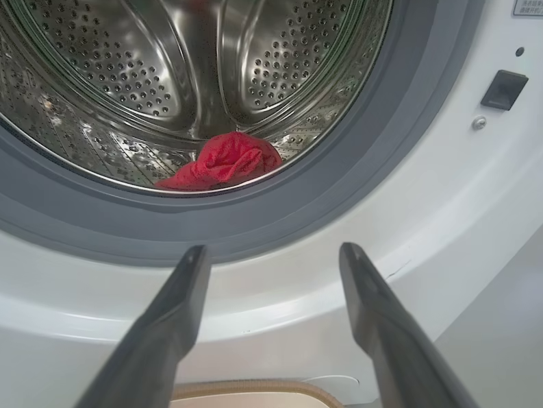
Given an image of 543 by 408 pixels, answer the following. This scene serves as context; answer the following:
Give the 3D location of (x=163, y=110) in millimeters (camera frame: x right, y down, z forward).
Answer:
(-166, -144, 516)

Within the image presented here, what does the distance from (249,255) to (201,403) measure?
0.192 metres

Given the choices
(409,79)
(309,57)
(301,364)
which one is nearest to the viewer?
(409,79)

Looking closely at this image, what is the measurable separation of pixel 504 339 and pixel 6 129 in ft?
2.648

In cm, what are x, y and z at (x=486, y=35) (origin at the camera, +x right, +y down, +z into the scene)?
(11.6, -9.1, 17.4)

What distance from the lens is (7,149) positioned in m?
0.226

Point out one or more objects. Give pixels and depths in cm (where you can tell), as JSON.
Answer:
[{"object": "grey seal", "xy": [274, 224], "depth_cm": 24.2}, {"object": "drum", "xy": [109, 62]}]

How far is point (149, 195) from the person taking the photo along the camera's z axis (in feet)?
0.927

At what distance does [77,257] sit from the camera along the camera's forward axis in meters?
0.235

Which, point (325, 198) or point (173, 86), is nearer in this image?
point (325, 198)

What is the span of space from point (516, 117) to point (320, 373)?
0.314 m

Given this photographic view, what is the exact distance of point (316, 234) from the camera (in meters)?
0.255

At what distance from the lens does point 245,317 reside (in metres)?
0.295

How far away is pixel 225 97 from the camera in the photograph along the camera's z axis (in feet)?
1.682

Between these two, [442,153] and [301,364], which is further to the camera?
[301,364]

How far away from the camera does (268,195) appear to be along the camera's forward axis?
266 millimetres

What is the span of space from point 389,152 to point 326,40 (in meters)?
0.313

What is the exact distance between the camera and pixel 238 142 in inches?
12.12
